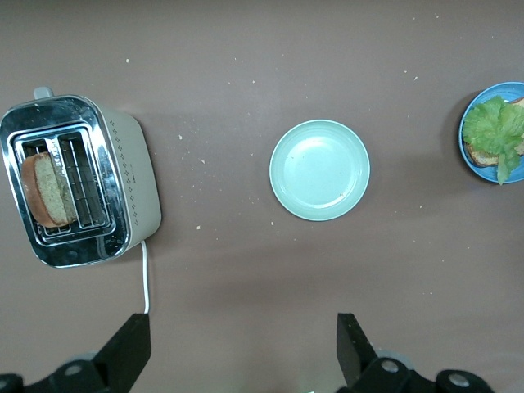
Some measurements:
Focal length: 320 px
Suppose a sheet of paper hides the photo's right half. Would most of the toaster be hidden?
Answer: no
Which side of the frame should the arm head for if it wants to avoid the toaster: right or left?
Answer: right
